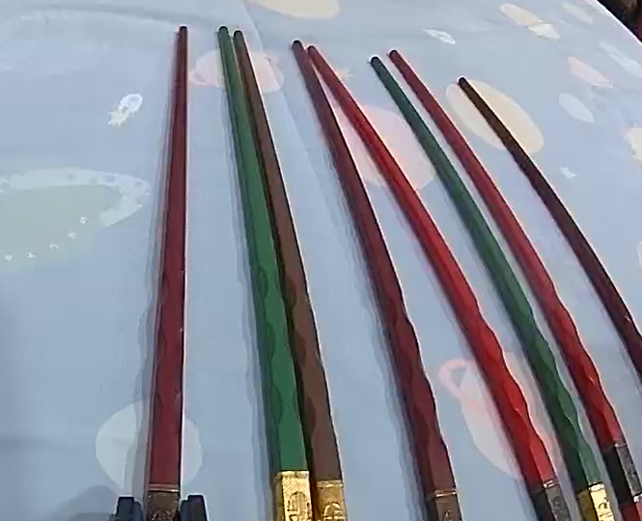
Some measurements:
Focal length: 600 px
In terms of distance from the camera, by what margin does the point at (x=429, y=266) exceed the point at (x=591, y=479)? No need to be exact.
4 cm
Determine whether the point at (x=595, y=52) is positioned farther from the camera than the point at (x=138, y=44). (yes/no)
yes
Camera-to-point at (x=150, y=426) range? No need to be exact.
13 cm
How far away from the viewer does the point at (x=555, y=471) sit? No need to be exact.
16 cm
What depth would a depth sensor at the camera report for the point at (x=514, y=479)? No need to be exact.
15 cm
Straight-line distance, the point at (x=514, y=479) to the point at (x=138, y=44)? No need to be exact.
22 cm
